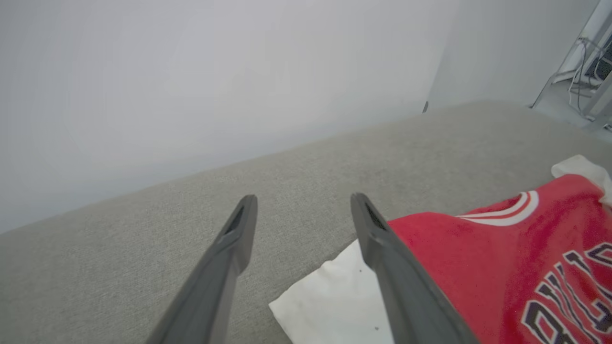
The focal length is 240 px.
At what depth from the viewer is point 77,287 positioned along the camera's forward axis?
210mm

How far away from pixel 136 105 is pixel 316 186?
0.936ft

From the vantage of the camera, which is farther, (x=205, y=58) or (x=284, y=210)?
(x=205, y=58)

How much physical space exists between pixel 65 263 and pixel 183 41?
29.7 centimetres

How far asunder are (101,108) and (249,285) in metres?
0.318

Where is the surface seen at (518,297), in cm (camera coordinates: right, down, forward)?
(18.0, 11.2, 19.1)

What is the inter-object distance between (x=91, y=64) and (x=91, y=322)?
293mm

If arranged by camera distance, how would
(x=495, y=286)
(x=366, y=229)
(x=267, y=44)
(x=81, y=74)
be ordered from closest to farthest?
(x=366, y=229) → (x=495, y=286) → (x=81, y=74) → (x=267, y=44)

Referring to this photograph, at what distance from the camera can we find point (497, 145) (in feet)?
1.183

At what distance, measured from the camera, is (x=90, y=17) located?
0.263 metres

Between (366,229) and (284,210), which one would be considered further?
(284,210)

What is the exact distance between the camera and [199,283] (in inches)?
2.53

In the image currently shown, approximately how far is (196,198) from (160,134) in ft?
0.521

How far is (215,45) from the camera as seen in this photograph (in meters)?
0.342

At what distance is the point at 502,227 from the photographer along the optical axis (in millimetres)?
235

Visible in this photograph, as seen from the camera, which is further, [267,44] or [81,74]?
[267,44]

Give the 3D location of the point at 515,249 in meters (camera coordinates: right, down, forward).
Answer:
(0.203, 0.081, 0.221)

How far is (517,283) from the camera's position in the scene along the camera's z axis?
0.199 m

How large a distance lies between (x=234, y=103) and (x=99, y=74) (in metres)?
0.180

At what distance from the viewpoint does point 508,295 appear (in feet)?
0.631

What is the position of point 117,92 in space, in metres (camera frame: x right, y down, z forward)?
(-0.258, -0.100, 0.319)

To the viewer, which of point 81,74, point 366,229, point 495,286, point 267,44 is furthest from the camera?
point 267,44

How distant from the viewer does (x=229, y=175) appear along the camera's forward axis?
324 mm
